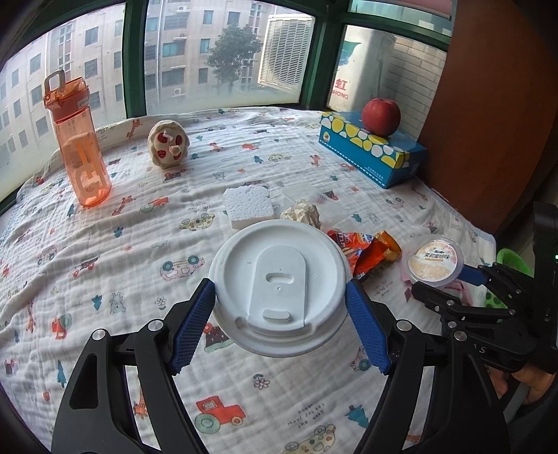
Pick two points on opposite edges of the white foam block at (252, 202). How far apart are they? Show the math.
Physical span ≈ 5.8 cm
Edge pixels: (226, 211), (268, 197)
Apparent span = √((268 − 226)² + (211 − 197)²) = 44 px
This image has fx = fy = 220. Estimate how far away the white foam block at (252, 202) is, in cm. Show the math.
Distance from the camera = focal length × physical span / apparent span = 220 × 5.8 / 44 = 29.0 cm
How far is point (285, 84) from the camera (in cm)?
65.5
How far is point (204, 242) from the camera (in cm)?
24.9
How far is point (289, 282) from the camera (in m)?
0.117
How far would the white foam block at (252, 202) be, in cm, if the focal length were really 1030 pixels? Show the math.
Distance from the camera = focal length × physical span / apparent span = 1030 × 5.8 / 44 = 135.8 cm
